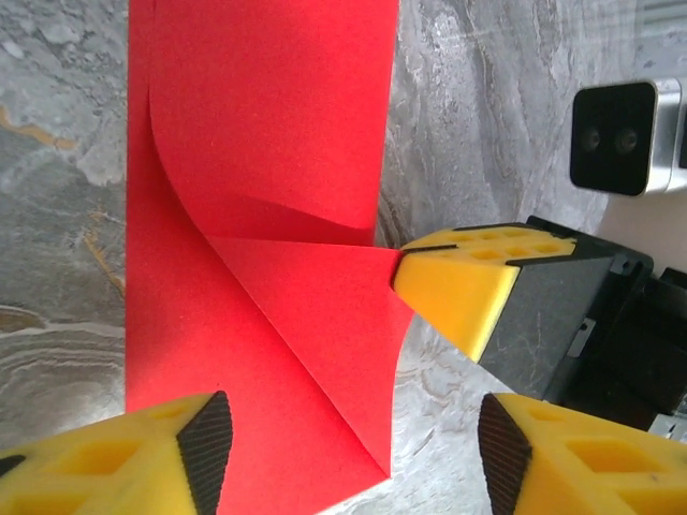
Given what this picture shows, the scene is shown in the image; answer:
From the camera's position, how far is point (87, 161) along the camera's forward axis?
87 millimetres

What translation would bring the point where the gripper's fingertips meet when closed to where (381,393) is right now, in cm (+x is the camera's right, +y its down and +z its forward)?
(1.4, 2.6, 9.8)

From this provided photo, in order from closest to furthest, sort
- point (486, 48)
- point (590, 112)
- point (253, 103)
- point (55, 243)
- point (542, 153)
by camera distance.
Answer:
point (55, 243) → point (253, 103) → point (590, 112) → point (486, 48) → point (542, 153)

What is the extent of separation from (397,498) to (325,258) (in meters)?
0.160

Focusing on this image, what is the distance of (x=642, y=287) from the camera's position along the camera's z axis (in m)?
0.151

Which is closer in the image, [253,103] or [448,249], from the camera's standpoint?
[253,103]

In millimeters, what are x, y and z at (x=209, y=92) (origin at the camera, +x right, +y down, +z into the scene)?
(-35, -41, 104)

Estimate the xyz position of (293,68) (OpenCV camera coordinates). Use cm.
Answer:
(-1.6, -5.6, 12.3)

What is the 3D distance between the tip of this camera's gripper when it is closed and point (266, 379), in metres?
0.052

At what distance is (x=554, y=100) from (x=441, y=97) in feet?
0.611

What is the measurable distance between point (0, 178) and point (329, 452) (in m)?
0.143

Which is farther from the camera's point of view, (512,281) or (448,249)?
(448,249)

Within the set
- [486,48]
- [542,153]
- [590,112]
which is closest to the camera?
[590,112]

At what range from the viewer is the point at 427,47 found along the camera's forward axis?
178mm

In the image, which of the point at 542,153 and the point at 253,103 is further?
the point at 542,153

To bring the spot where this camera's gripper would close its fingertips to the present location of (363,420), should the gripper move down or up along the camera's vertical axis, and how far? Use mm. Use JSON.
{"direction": "down", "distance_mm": 36}

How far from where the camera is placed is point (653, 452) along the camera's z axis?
2.54 inches

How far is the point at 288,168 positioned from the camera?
0.420 ft

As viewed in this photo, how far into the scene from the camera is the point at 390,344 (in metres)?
0.182

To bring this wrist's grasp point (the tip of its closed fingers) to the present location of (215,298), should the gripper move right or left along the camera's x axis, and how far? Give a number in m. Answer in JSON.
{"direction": "left", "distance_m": 0.038}

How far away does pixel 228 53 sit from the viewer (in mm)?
106

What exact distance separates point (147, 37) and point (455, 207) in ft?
0.550

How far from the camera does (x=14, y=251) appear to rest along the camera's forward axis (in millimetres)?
80

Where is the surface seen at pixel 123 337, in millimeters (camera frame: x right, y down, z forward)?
(-53, 19, 99)

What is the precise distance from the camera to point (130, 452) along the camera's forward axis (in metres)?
0.070

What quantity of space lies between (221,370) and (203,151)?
6.1 centimetres
